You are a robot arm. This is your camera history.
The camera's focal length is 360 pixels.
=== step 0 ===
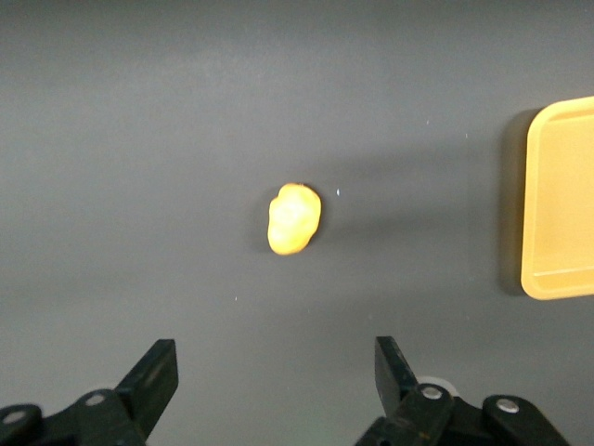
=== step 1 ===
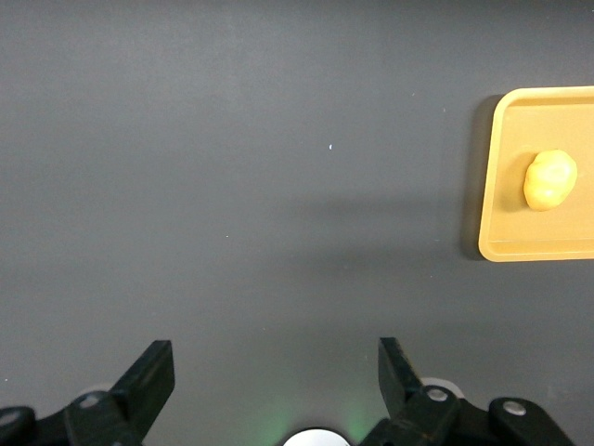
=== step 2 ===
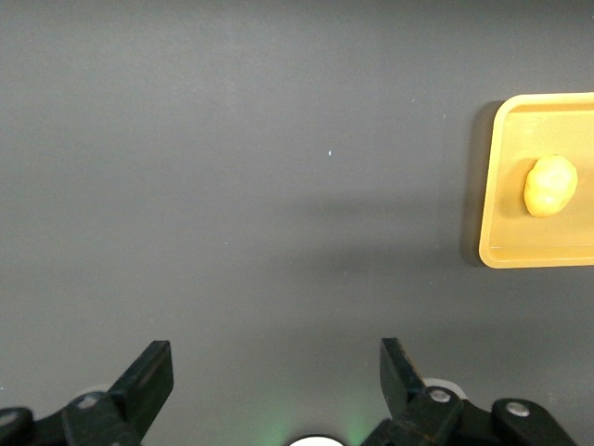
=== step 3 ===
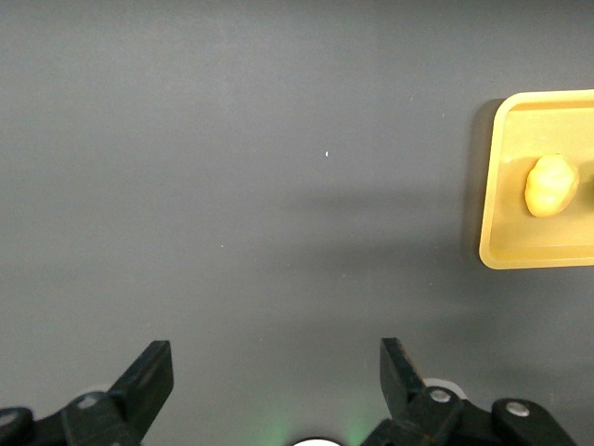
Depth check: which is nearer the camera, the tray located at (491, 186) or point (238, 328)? tray located at (491, 186)
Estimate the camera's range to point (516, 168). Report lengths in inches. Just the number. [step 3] 21.4
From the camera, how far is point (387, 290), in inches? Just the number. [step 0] 21.0
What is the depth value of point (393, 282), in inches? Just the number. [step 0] 20.8
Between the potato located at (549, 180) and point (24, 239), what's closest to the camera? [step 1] potato located at (549, 180)
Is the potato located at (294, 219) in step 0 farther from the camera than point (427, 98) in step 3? No
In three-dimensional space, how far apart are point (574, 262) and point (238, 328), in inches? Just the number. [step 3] 22.3
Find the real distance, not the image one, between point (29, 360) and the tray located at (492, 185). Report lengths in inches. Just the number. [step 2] 33.4
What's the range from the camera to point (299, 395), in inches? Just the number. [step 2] 26.7
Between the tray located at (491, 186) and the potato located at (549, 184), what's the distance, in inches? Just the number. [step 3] 2.9
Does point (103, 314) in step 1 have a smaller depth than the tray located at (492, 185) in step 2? No
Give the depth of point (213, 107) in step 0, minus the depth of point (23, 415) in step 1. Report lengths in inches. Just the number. 14.0
